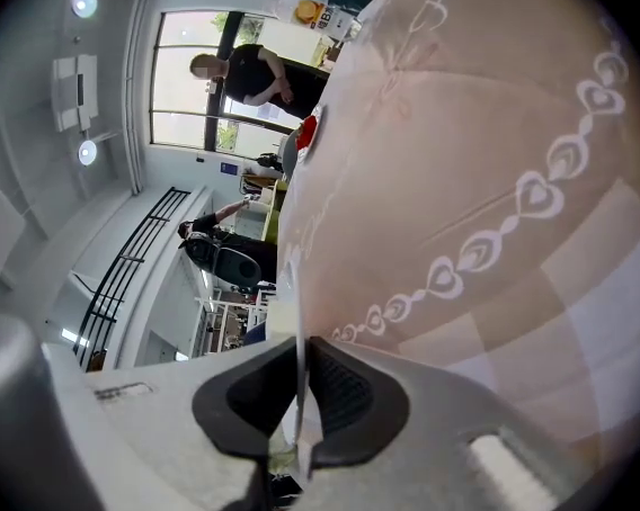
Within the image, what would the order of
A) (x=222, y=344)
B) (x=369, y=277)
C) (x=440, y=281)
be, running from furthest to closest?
(x=222, y=344)
(x=369, y=277)
(x=440, y=281)

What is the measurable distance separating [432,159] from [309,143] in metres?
0.319

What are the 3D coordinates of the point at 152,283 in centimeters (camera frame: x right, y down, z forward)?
(-273.7, 47.9, 204.5)

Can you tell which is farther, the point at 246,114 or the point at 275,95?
the point at 246,114

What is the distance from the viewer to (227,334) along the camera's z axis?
7.905ft

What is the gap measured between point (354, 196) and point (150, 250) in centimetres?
379.2

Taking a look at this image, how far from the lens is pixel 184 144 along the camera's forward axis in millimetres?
2995

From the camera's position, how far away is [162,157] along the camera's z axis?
285.2cm

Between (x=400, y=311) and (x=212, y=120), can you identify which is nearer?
(x=400, y=311)

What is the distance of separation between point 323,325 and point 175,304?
408.4cm

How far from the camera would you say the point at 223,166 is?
137.37 inches

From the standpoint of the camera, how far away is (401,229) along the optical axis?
92 mm

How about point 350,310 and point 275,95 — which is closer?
point 350,310

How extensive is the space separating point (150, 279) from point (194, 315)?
1898mm

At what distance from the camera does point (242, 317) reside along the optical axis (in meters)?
2.672

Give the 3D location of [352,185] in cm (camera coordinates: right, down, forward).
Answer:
(3.1, -6.6, 15.3)

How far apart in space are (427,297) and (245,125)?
461.9cm

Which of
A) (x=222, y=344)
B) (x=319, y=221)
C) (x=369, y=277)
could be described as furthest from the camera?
(x=222, y=344)

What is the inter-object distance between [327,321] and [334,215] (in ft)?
0.352

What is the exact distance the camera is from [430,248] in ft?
0.242

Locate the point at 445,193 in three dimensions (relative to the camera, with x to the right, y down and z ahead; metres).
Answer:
(0.059, -0.029, 0.068)

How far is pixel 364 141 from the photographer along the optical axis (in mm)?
140

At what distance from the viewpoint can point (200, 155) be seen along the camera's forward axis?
3158 millimetres
